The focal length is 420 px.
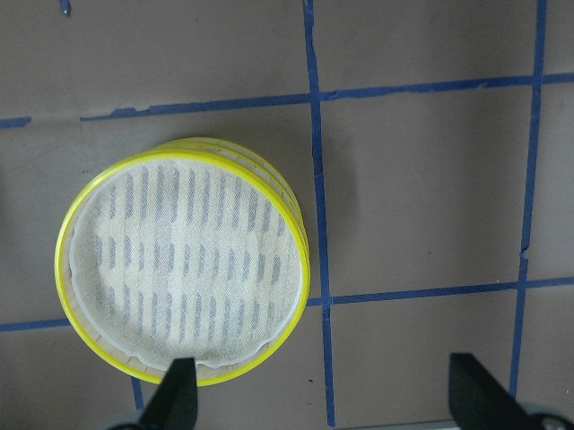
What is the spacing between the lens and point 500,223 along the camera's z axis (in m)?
0.482

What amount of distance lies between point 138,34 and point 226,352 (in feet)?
1.076

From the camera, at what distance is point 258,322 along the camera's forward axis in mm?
402

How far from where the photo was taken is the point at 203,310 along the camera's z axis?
404 mm

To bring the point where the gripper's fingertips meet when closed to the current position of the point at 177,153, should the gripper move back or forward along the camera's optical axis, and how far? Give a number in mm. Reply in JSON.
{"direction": "forward", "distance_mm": 168}

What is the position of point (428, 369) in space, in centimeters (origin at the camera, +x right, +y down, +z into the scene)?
(18.0, 19.7, 53.3)

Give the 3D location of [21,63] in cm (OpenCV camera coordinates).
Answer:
(-27.1, -15.6, 42.0)

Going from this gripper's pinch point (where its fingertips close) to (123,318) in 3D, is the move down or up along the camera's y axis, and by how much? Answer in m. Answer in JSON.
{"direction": "down", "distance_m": 0.040}

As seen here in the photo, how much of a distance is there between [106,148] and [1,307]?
0.775 feet

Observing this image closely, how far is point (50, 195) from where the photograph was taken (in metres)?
0.457

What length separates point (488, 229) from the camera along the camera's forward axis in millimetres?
484

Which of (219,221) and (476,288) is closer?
(219,221)

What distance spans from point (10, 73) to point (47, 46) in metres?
0.048

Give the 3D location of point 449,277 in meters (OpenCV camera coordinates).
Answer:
(0.194, 0.073, 0.499)

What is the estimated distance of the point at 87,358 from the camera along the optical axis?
0.513 metres

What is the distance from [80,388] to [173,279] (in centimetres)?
25.5

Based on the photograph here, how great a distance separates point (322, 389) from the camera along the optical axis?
537mm

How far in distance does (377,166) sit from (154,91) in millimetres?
249

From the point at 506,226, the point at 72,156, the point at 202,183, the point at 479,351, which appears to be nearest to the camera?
the point at 202,183

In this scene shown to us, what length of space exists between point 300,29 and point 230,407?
461 mm

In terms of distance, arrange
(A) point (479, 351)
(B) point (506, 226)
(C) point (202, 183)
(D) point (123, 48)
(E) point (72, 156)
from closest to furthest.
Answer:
(C) point (202, 183)
(D) point (123, 48)
(E) point (72, 156)
(B) point (506, 226)
(A) point (479, 351)

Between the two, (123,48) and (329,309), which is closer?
(123,48)

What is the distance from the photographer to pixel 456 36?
0.426 meters

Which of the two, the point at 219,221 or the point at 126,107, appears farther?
the point at 126,107

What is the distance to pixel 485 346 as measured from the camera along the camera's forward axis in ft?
1.727

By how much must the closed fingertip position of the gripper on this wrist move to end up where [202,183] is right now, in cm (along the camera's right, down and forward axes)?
(-8.9, -8.7, 21.1)

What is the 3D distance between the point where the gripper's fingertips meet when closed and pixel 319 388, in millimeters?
411
